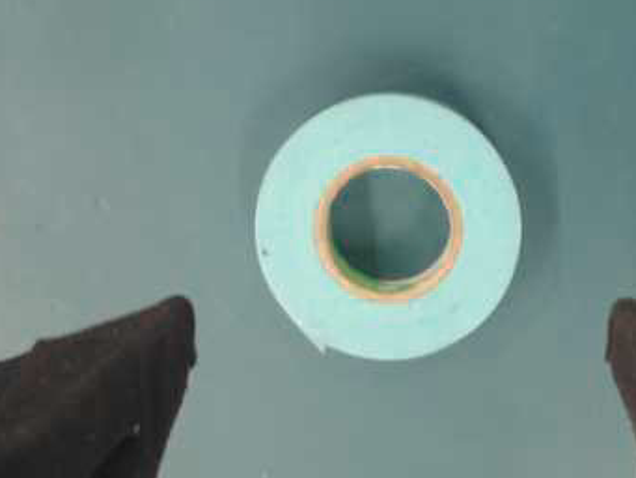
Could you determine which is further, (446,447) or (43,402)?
(446,447)

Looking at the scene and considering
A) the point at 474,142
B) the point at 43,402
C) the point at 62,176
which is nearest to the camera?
the point at 43,402

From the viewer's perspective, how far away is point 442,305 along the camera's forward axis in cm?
24.1

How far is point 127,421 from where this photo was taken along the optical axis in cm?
13.0

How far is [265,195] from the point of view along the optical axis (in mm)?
242

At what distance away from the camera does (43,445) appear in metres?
0.10

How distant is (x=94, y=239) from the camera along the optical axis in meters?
0.26

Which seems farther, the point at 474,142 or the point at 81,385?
the point at 474,142

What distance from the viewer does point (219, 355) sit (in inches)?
10.26

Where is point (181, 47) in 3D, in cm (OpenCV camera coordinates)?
(-2.8, -3.9, 25.1)

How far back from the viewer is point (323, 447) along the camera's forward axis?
262mm

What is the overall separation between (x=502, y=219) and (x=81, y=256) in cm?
9.0

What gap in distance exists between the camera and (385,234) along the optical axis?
0.25 m

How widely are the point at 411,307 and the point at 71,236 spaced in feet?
0.24

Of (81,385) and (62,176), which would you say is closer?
(81,385)

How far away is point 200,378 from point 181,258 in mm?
26

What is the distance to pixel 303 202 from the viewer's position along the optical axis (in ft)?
0.79

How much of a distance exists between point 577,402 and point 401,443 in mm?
39

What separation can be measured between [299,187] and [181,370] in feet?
0.30

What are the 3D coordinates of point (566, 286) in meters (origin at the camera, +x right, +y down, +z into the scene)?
(0.052, 0.010, 0.251)

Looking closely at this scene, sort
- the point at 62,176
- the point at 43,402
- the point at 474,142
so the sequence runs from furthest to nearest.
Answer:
the point at 62,176 → the point at 474,142 → the point at 43,402

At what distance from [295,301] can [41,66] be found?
2.83 inches

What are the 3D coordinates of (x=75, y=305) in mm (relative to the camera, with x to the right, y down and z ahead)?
(-52, 14, 262)
